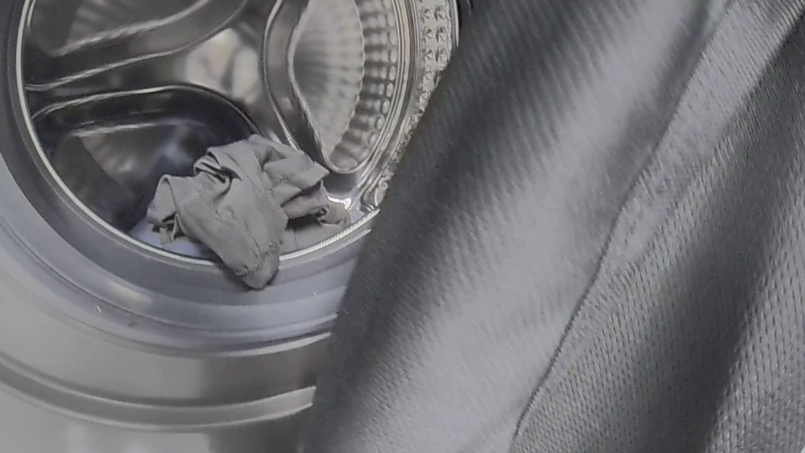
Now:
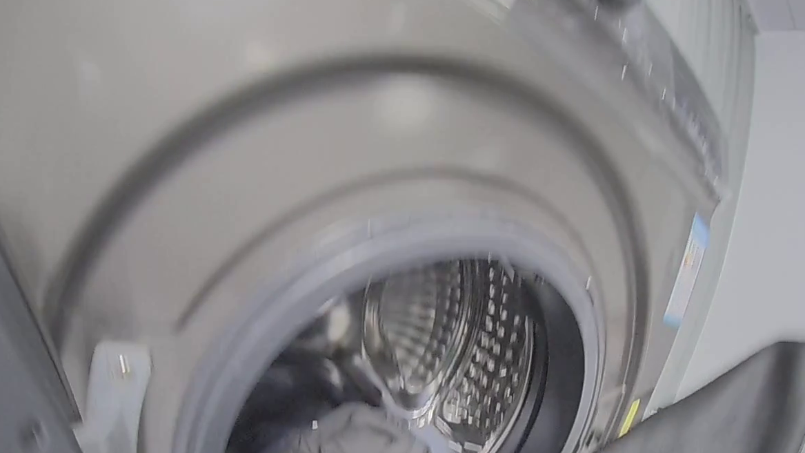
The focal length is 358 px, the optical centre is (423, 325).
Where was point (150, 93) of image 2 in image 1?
out of view
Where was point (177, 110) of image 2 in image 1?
out of view
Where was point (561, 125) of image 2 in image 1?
out of view
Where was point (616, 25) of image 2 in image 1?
out of view
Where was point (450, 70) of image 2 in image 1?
out of view
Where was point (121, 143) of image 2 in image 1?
out of view
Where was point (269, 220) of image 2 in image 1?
out of view
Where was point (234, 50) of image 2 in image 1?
out of view
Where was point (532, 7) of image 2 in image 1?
out of view
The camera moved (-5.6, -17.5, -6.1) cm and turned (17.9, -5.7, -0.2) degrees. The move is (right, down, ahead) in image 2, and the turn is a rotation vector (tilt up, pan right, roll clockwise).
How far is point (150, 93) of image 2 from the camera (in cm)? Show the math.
In image 1: out of view, so can't triangulate
Estimated depth ≈ 9.3 cm
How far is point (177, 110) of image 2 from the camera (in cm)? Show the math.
In image 1: out of view, so can't triangulate
Estimated depth ≈ 10.0 cm
